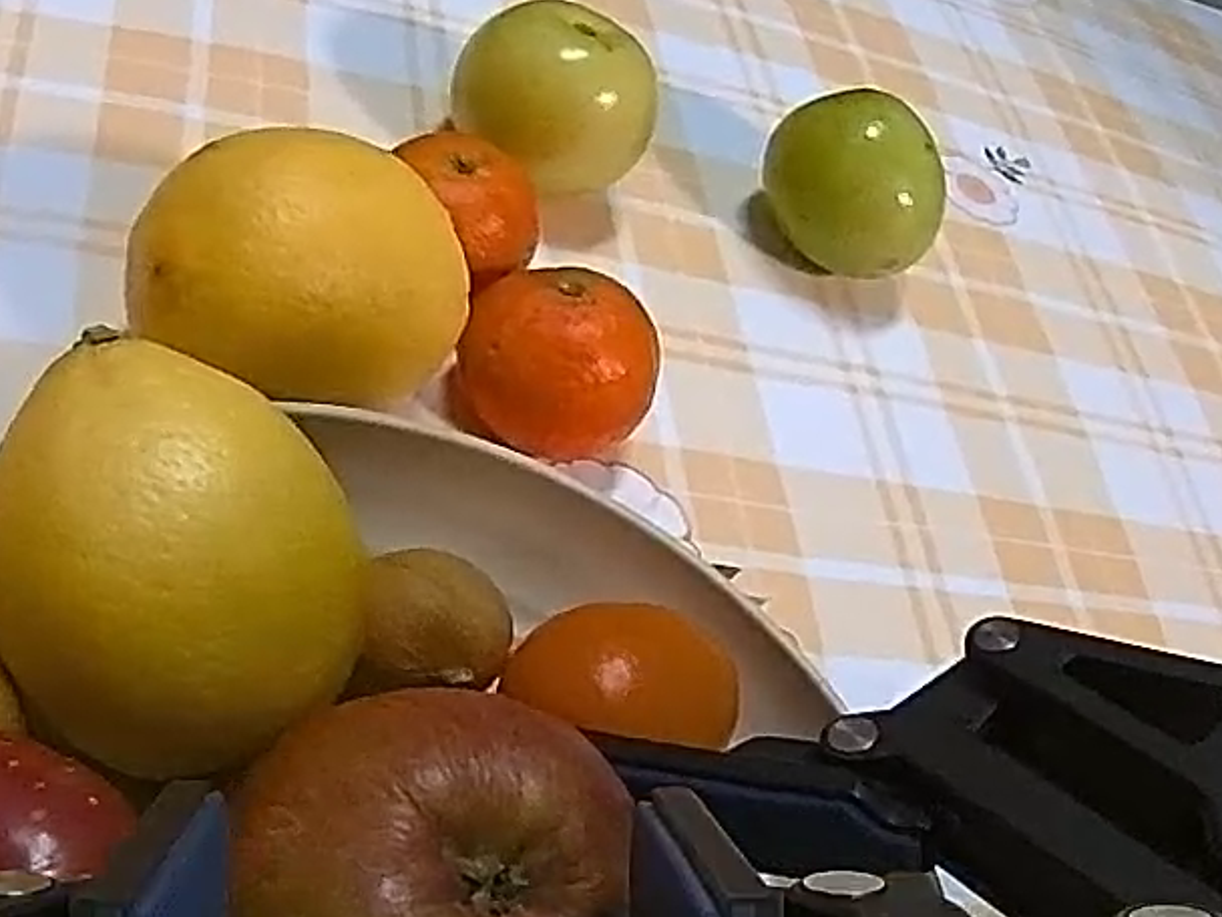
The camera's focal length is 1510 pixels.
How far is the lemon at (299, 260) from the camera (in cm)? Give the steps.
Real size ≈ 6.1 cm
Edges: (152, 193), (462, 334)
Size in pixels = sqrt((462 - 152)^2 + (334 - 193)^2) = 341 px
Distance = focal length * real size / size in pixels = 1510 * 6.1 / 341 = 27.0 cm
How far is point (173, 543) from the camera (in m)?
0.19
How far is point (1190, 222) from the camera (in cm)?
47.0
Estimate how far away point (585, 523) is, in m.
0.26
